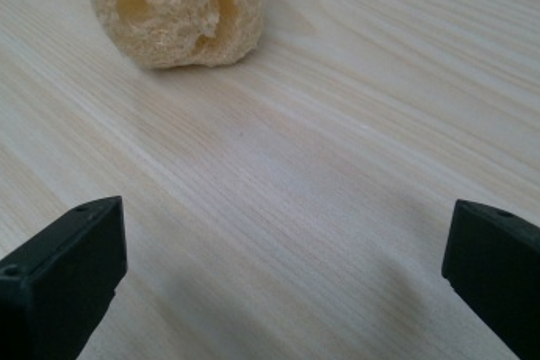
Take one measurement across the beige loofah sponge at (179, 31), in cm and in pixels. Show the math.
True size ≈ 5.9 cm
Opposite edges: (105, 31), (260, 31)
Size in the image = 260 − 105 = 155 px
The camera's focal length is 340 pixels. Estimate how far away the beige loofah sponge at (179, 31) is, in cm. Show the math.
Distance from the camera = focal length × true size / size in the image = 340 × 5.9 / 155 = 12.9 cm
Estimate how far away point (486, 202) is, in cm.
12.1
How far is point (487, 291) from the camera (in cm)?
7.2
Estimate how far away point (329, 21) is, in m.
0.167
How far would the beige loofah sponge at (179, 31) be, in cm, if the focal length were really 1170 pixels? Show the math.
Distance from the camera = focal length × true size / size in the image = 1170 × 5.9 / 155 = 44.5 cm
